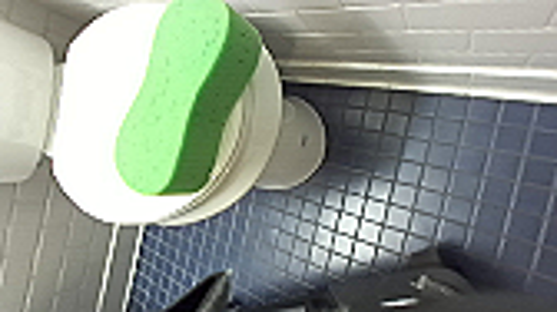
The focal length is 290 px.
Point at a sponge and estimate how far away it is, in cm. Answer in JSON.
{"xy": [207, 51], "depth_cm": 29.6}
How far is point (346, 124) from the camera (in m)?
0.738
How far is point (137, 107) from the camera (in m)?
0.348
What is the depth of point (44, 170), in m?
0.833
